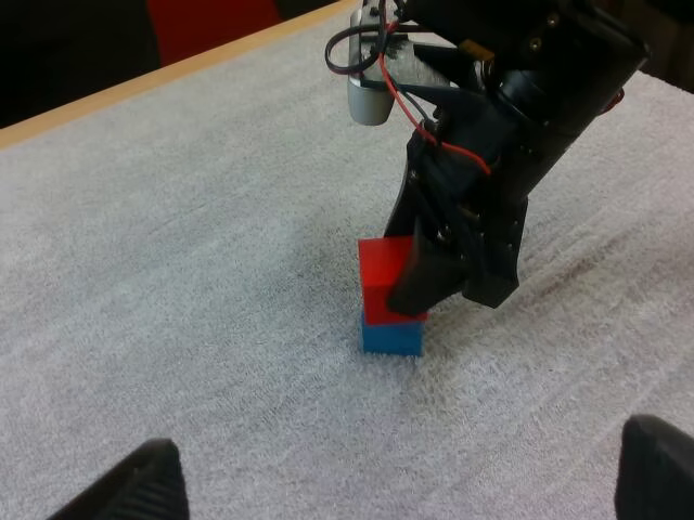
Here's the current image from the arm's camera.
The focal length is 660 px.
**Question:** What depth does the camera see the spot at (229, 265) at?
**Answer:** Roughly 18.3 inches

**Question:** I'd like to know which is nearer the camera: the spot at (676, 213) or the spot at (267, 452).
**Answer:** The spot at (267, 452)

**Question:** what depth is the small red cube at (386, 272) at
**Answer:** Roughly 13.8 inches

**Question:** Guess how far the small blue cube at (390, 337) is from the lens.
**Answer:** Roughly 15.1 inches

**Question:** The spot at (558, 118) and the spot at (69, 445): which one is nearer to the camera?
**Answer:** The spot at (558, 118)

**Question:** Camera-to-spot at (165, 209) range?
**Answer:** Roughly 19.9 inches

